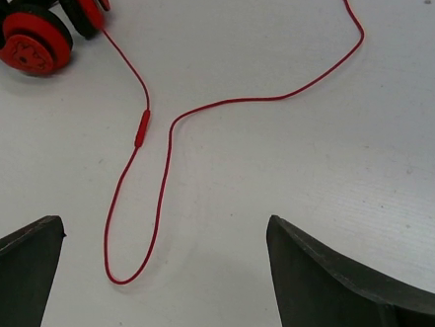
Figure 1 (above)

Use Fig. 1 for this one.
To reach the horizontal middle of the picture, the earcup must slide right.
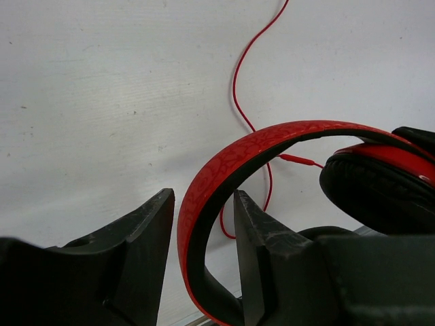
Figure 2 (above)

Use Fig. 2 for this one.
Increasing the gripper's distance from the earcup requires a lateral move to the left.
